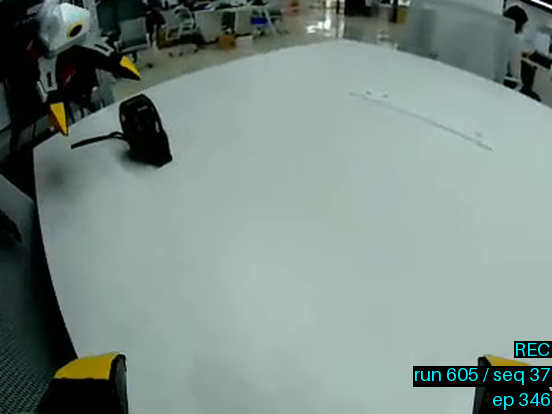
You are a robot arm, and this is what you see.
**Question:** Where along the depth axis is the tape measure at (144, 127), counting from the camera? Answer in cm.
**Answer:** 37.7

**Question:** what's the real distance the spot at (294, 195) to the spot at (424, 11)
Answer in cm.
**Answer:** 115.3

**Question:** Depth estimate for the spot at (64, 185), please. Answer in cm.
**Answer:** 36.6

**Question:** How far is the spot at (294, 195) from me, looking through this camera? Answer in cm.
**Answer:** 31.5

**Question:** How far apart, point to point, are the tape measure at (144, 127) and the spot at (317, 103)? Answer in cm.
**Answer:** 28.2

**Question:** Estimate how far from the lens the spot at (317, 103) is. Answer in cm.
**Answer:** 48.7

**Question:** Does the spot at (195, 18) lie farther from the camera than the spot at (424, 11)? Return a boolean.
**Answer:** True

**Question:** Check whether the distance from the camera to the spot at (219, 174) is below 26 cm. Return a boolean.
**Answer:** False

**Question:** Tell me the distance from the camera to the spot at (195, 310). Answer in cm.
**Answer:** 22.2

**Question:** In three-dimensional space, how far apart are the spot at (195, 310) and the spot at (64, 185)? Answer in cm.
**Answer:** 30.9

